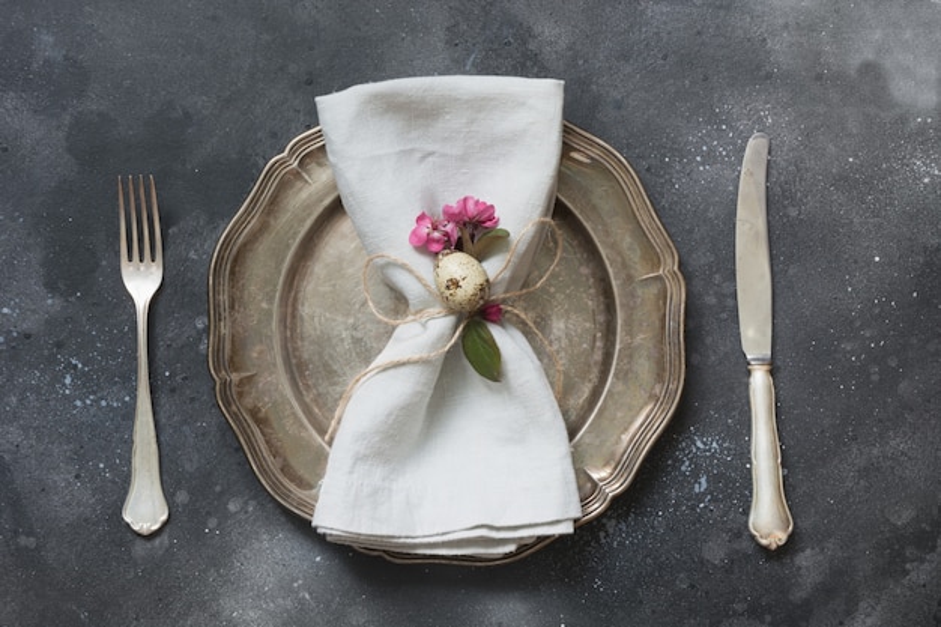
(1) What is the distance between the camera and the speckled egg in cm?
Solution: 67.0 centimeters
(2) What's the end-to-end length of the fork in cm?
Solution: 19.5 centimeters
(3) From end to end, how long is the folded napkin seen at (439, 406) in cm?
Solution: 24.5 centimeters
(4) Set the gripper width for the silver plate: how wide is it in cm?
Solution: 25.6 centimeters
